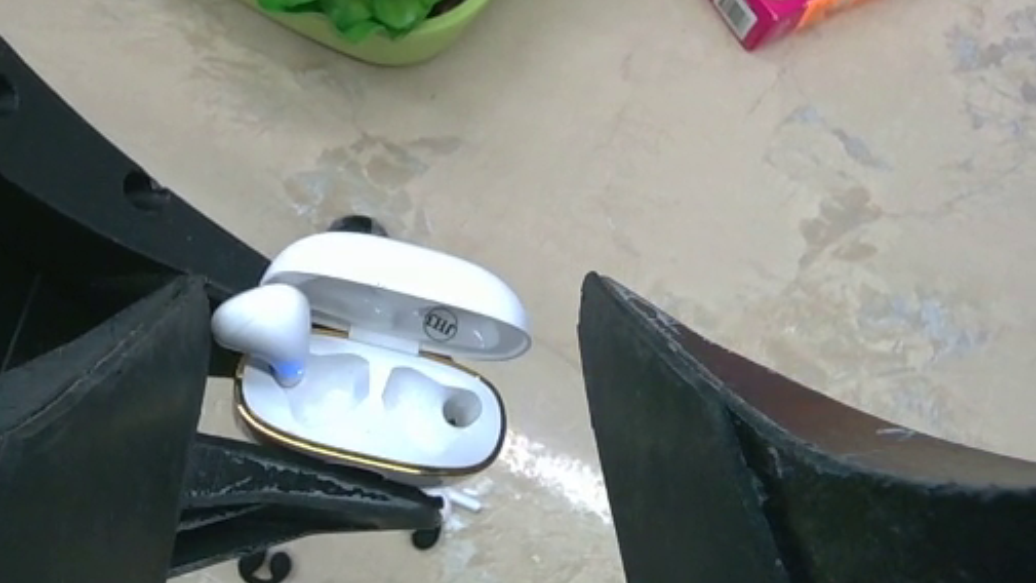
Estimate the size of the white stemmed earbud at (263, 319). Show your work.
True size ≈ 1.7 cm
Edges: (231, 298), (308, 349)
Apparent size = sqrt((308 - 231)^2 + (349 - 298)^2) = 92 px
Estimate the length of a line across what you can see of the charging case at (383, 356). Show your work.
True size ≈ 4.2 cm
Edges: (354, 465), (413, 247)
Apparent size = sqrt((413 - 354)^2 + (465 - 247)^2) = 226 px
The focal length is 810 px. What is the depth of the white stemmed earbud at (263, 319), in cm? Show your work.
Depth = focal length * true size / apparent size = 810 * 1.7 / 92 = 15.0 cm
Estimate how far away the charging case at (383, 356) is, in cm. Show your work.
Depth = focal length * true size / apparent size = 810 * 4.2 / 226 = 15.1 cm
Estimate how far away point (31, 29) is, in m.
0.546
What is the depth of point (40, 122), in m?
0.139
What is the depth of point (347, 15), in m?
0.422
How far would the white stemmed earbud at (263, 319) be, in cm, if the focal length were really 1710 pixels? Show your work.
Depth = focal length * true size / apparent size = 1710 * 1.7 / 92 = 31.6 cm
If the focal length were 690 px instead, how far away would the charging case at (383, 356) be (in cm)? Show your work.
Depth = focal length * true size / apparent size = 690 * 4.2 / 226 = 12.8 cm
